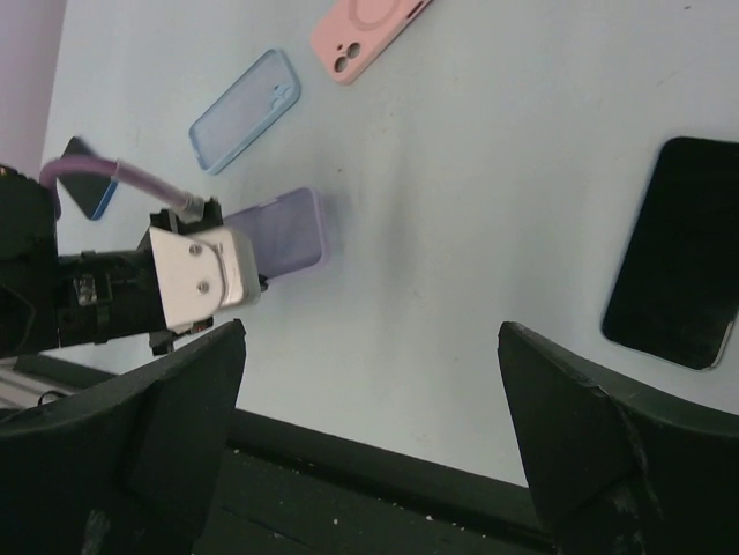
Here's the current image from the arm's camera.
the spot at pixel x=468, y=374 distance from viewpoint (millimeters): 359
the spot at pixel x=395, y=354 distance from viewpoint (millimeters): 391
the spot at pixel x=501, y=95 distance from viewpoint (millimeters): 368
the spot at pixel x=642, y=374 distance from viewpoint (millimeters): 302
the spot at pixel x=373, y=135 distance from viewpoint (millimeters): 422
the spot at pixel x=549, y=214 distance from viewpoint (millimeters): 341
